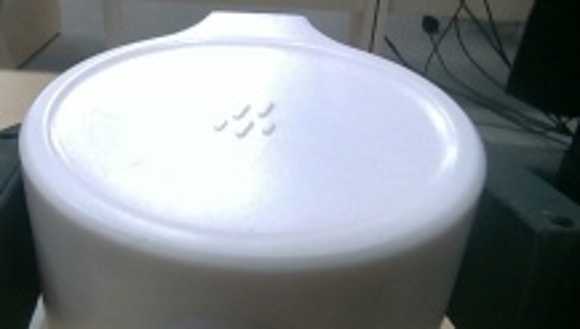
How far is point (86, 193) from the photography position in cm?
6.3

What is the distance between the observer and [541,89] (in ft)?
4.272

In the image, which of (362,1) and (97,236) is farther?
(362,1)

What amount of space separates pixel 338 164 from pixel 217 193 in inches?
0.62

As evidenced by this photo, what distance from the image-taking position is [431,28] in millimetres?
1760

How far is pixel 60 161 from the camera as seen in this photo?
67mm

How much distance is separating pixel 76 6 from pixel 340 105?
2.199m

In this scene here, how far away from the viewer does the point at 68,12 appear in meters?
2.025

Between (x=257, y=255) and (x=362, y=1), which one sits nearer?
(x=257, y=255)

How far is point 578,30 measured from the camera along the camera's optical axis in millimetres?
1224

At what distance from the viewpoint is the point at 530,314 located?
0.264ft

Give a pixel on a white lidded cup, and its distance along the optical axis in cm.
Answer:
(252, 234), 6.1 cm

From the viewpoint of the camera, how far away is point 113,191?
0.210 feet

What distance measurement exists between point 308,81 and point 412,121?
0.051 ft

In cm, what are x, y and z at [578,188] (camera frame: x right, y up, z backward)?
(58.8, -4.4, -135.4)

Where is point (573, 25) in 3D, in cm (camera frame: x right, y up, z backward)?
(53.7, 27.4, -122.4)

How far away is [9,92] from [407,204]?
49.5 cm
